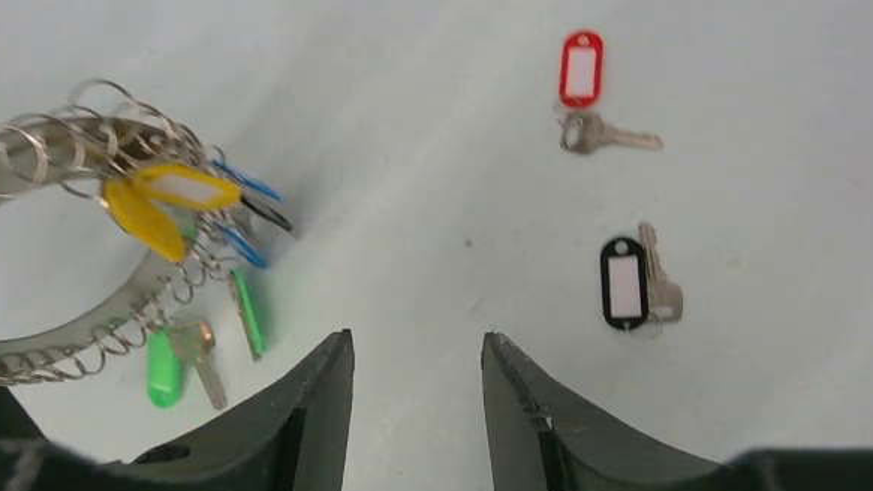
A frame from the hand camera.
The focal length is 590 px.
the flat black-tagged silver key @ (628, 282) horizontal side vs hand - Right.
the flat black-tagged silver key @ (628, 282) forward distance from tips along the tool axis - 0.105 m.
